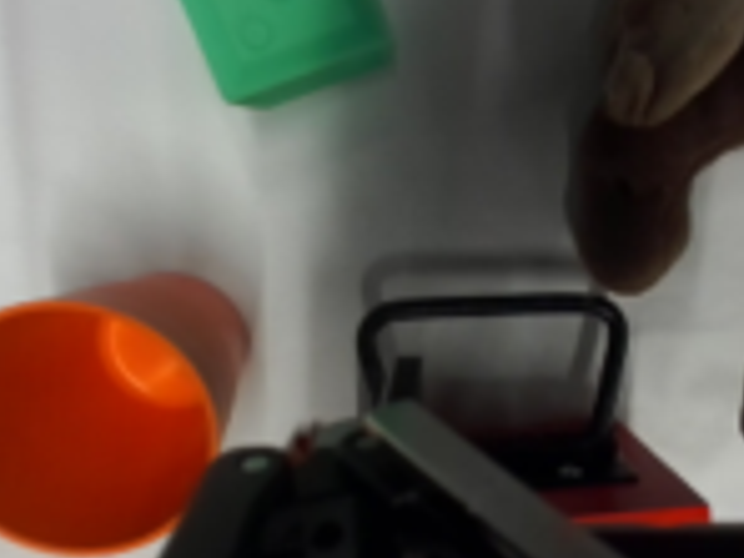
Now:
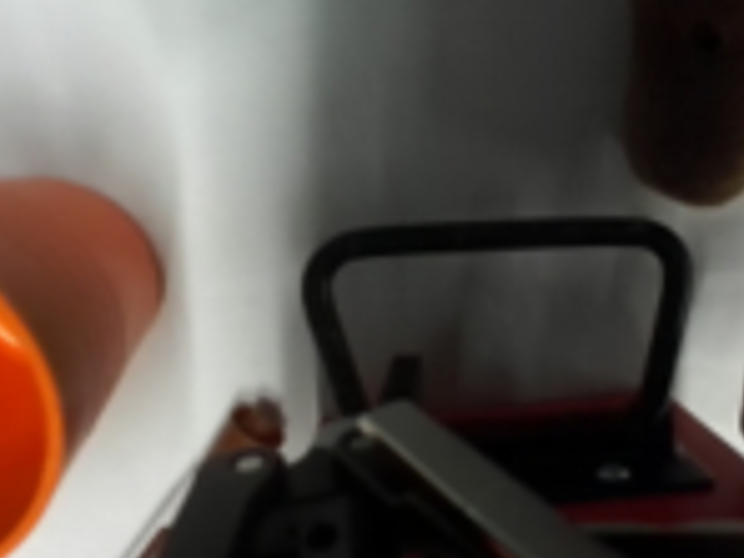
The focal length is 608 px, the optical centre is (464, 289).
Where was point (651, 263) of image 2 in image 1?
[600, 327]
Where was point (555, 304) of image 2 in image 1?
[531, 358]
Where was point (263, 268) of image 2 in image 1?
[320, 333]
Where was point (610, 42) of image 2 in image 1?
[567, 176]
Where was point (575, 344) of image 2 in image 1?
[547, 388]
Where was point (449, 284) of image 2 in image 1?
[454, 343]
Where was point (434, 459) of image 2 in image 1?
on the gripper
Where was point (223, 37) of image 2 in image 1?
[299, 176]
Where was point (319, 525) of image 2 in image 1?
on the gripper
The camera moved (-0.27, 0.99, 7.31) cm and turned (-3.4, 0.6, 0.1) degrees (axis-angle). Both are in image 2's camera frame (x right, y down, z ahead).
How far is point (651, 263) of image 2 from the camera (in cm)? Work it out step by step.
Match in image 1: (600, 327)
Lens distortion: small
Without the rotation = (600, 327) rotated by (3.4, -0.6, -0.1) degrees = (593, 291)
Disparity in x = 593 - 651 = -58 px
Pixels from centre = 593 - 464 = 129 px
Depth = (focal length * move right - pixels from centre * move ahead) / disparity = (608 * (-0.27) - 129 * 7.31) / (-58) = (-164.16 - 942.99) / (-58) = -1107.15 / (-58) = 19.1 cm
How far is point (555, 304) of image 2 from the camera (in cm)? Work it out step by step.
Match in image 1: (531, 358)
Lens distortion: small
Without the rotation = (531, 358) rotated by (3.4, -0.6, -0.1) degrees = (524, 321)
Disparity in x = 524 - 555 = -31 px
Pixels from centre = 524 - 464 = 60 px
Depth = (focal length * move right - pixels from centre * move ahead) / disparity = (608 * (-0.27) - 60 * 7.31) / (-31) = (-164.16 - 438.6) / (-31) = -602.76 / (-31) = 19.4 cm
